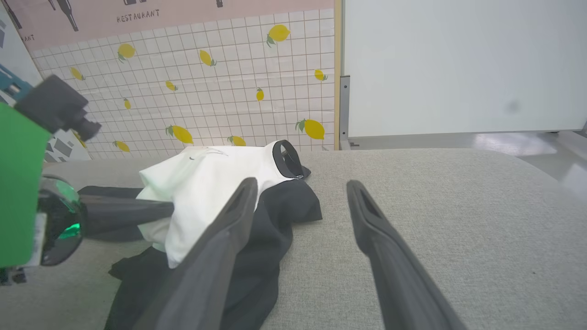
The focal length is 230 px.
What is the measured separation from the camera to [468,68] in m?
0.833

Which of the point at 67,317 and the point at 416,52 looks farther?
the point at 416,52

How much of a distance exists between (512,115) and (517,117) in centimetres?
2.4

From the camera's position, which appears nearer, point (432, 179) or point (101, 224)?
point (101, 224)

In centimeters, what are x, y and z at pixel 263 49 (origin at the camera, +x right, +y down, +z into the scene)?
(-9.4, -38.1, 74.1)

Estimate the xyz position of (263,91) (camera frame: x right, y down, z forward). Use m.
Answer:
(-0.102, -0.263, 0.816)

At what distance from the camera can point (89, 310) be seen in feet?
0.654

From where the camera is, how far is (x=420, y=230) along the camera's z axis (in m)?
0.249

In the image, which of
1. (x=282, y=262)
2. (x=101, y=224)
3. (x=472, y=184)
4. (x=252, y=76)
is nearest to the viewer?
(x=101, y=224)

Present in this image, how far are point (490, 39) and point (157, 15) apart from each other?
1158mm

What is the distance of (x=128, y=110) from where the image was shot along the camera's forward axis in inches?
36.34

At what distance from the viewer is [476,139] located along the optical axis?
3.193 feet

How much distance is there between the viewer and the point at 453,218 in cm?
26.0

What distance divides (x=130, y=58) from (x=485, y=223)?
1088mm

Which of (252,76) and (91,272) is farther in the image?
(252,76)

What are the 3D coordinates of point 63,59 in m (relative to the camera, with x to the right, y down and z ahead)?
(-0.890, -0.410, 0.833)

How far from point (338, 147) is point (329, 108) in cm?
16.3

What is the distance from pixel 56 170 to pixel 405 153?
72.4cm

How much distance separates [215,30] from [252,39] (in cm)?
12.6

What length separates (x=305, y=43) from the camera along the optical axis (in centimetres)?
71.7

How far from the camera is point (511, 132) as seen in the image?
3.079 feet

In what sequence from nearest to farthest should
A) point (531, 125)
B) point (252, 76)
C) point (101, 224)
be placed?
point (101, 224) < point (252, 76) < point (531, 125)

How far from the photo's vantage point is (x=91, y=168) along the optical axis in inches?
17.89
